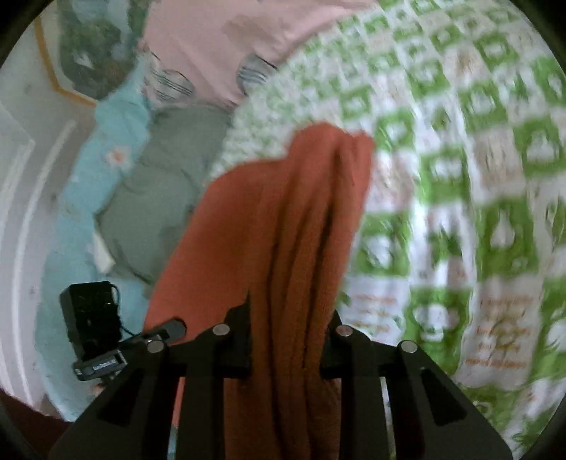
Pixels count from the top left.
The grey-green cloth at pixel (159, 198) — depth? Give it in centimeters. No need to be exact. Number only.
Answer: 49
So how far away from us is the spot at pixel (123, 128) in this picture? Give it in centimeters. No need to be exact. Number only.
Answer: 52
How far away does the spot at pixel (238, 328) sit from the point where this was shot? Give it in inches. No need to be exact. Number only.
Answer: 4
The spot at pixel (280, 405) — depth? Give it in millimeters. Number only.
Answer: 74
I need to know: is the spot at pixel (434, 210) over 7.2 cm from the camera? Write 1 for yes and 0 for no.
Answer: 1
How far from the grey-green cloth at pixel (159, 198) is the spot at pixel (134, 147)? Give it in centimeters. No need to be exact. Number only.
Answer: 27
